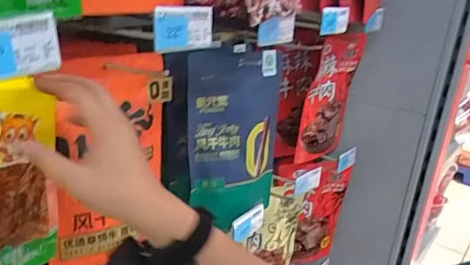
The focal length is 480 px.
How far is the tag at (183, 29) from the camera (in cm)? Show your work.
Endpoints: (153, 29), (212, 29)
True span ~ 6.2 cm
Span in the image = 212 - 153 = 59 px
Depth = focal length * true span / span in the image = 480 * 6.2 / 59 = 50.4 cm
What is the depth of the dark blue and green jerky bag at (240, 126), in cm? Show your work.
Endpoints: (227, 45), (227, 231)
True span ~ 28.7 cm
Span in the image = 231 - 45 = 186 px
Depth = focal length * true span / span in the image = 480 * 28.7 / 186 = 74.1 cm
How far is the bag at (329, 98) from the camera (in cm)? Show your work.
Endpoints: (345, 33), (310, 160)
True span ~ 29.6 cm
Span in the image = sqrt((345 - 310)**2 + (160 - 33)**2) = 132 px
Depth = focal length * true span / span in the image = 480 * 29.6 / 132 = 107.6 cm
